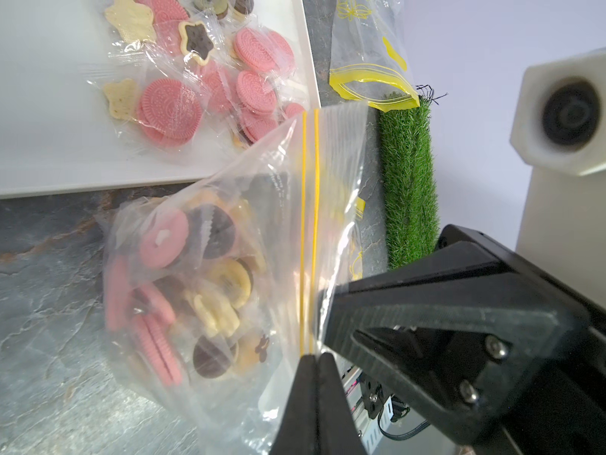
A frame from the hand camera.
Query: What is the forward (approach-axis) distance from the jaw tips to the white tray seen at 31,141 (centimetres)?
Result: Approx. 10.1 cm.
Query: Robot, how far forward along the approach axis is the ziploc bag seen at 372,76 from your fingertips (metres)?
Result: Approx. 0.363 m.
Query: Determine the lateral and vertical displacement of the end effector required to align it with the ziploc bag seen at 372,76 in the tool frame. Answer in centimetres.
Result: Right 9.1 cm and up 10.0 cm.
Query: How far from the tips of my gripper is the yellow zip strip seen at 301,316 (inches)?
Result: Approx. 0.9 in.
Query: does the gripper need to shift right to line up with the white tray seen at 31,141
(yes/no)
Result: No.
